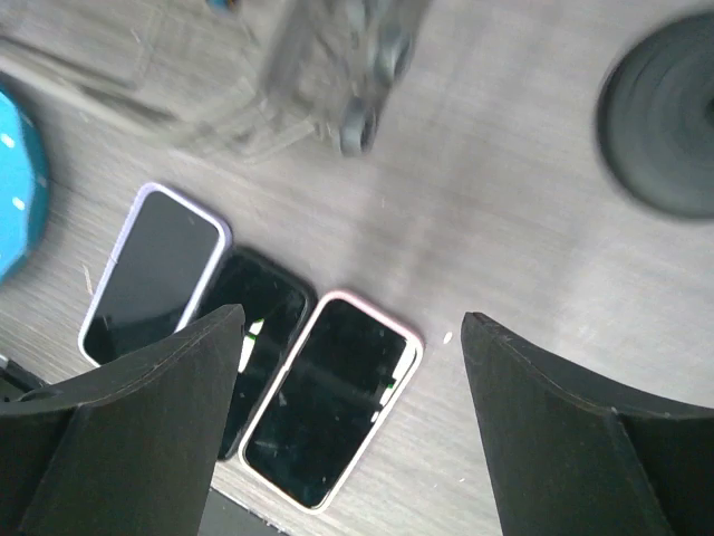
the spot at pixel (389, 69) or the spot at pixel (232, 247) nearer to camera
spot at pixel (389, 69)
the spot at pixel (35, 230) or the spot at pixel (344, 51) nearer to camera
spot at pixel (344, 51)
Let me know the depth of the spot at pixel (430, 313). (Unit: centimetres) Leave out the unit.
28.1
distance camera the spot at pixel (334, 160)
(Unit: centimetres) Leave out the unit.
28.5
